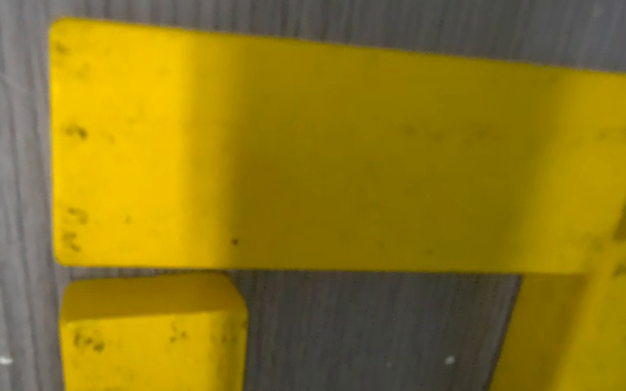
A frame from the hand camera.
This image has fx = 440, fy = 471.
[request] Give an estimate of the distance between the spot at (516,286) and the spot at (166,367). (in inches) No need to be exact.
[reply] 3 in
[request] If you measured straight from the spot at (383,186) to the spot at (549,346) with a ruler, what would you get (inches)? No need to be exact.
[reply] 2 in
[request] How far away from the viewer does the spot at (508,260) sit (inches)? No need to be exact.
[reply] 3 in
